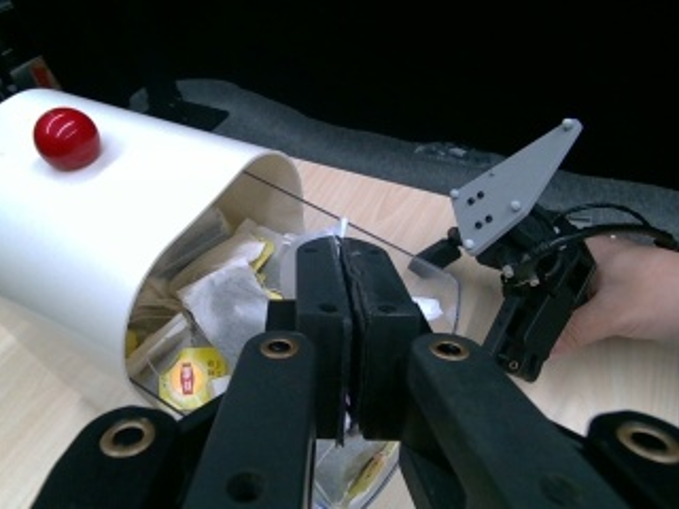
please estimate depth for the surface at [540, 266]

~298 millimeters.

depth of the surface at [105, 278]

~158 millimeters.

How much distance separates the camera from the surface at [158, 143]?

~199 millimeters.

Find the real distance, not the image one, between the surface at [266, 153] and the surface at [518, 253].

~168 millimeters.

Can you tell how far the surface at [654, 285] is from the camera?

~304 millimeters.

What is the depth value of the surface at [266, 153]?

~201 millimeters.

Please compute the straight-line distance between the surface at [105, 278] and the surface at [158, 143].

~72 millimeters.

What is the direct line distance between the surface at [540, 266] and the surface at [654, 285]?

~73 millimeters.

